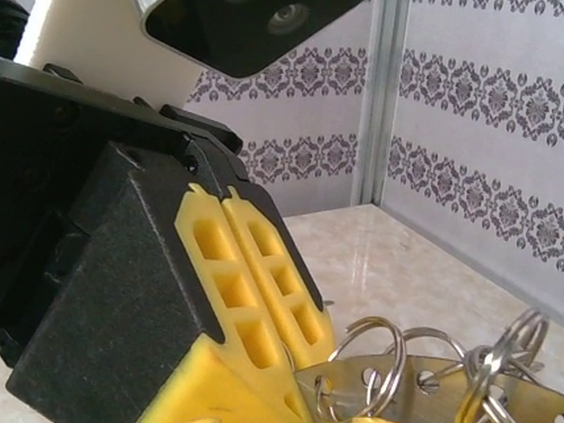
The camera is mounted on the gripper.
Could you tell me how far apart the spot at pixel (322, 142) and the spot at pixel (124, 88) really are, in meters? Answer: They're about 0.722m apart.
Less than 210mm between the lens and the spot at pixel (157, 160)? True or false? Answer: True.
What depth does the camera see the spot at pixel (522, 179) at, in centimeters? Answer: It's roughly 63.8cm from the lens.
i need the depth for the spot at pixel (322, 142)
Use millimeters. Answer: Roughly 848mm from the viewpoint.
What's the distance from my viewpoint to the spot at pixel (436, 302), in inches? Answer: Somewhere near 23.3in.
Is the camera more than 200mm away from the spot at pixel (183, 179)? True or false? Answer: False.
